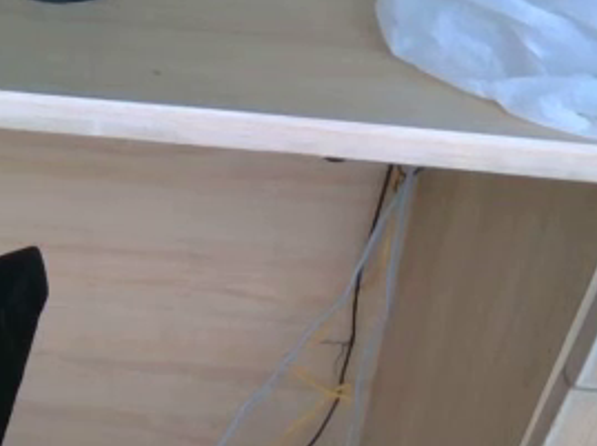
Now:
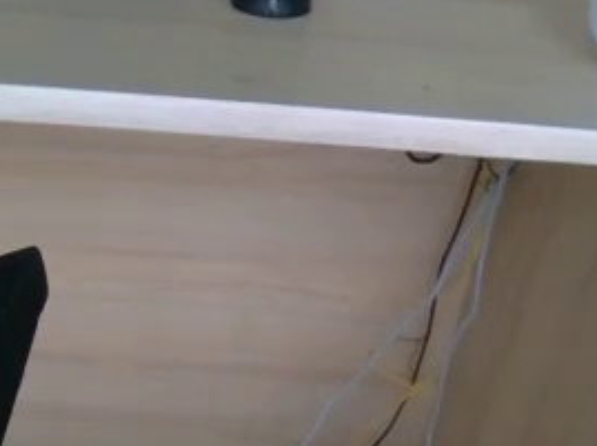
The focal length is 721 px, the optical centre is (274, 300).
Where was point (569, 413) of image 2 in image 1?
[441, 422]
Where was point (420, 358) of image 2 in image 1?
[345, 362]
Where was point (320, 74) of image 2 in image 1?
[56, 57]
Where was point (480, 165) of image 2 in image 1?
[390, 164]
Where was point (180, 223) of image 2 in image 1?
[92, 217]
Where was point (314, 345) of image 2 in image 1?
[236, 344]
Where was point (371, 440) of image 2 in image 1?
[302, 444]
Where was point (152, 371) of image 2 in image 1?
[77, 366]
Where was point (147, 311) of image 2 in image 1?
[67, 305]
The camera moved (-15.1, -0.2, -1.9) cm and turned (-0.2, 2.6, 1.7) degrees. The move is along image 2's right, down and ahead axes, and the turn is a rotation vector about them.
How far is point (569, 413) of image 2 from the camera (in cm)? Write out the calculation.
Same point in image 1: (441, 422)
Lens distortion: small
Corrected for the turn = (441, 422) rotated by (0.2, -2.6, -1.7) degrees = (410, 414)
Disparity in x = 410 - 569 = -159 px
Pixels from centre = 410 - 274 = 136 px
Depth = (focal length * move right - pixels from centre * move ahead) / disparity = (721 * (-15.1) - 136 * (-1.9)) / (-159) = (-10887.1 - (-258.4)) / (-159) = -10628.7 / (-159) = 66.8 cm
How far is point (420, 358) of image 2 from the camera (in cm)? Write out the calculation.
Same point in image 1: (345, 362)
Lens distortion: small
Corrected for the turn = (345, 362) rotated by (0.2, -2.6, -1.7) degrees = (314, 358)
Disparity in x = 314 - 420 = -106 px
Pixels from centre = 314 - 274 = 40 px
Depth = (focal length * move right - pixels from centre * move ahead) / disparity = (721 * (-15.1) - 40 * (-1.9)) / (-106) = (-10887.1 - (-76)) / (-106) = -10811.1 / (-106) = 102.0 cm
